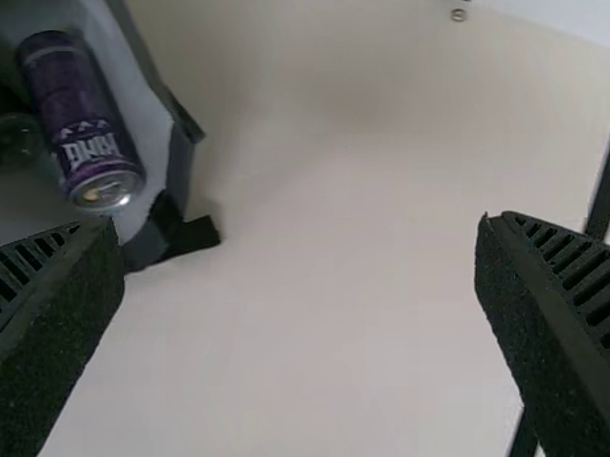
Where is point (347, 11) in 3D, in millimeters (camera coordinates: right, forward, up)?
(40, 473, 204)

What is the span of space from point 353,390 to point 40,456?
232mm

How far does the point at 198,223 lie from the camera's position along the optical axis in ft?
1.394

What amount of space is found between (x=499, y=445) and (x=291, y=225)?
22.3 cm

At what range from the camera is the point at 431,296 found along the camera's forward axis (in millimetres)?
398

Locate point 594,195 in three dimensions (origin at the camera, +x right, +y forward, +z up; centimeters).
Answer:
(23.7, 40.7, 2.7)

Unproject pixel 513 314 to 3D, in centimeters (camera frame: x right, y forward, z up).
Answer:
(3.8, 9.4, -1.6)

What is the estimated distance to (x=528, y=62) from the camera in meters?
0.443

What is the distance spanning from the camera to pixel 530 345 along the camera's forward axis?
3.35 inches

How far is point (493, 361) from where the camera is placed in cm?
38.2

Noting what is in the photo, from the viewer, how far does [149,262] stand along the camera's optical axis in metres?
0.417

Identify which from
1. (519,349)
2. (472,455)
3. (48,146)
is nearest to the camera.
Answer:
(519,349)

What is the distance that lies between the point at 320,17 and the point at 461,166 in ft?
0.634

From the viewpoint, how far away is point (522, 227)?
0.103m

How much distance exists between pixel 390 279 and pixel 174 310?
170mm

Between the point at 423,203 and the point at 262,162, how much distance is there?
139mm

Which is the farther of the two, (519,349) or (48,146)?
(48,146)

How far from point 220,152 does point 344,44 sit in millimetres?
151

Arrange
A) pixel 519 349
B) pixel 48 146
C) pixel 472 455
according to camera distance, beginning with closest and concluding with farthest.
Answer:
pixel 519 349 < pixel 472 455 < pixel 48 146

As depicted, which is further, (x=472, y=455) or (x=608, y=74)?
(x=608, y=74)

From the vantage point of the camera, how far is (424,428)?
14.77 inches

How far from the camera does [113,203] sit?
434 mm
